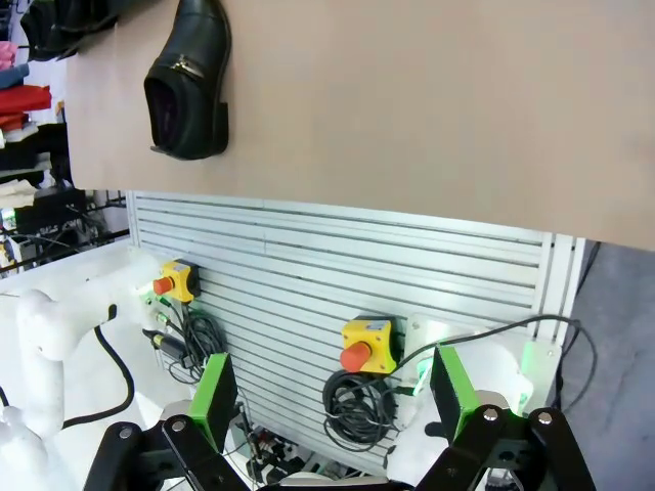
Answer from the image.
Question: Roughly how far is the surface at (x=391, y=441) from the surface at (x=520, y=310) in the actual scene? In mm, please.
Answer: about 360 mm

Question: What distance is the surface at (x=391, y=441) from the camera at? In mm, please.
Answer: about 644 mm

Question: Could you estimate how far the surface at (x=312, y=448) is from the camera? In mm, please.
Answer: about 802 mm

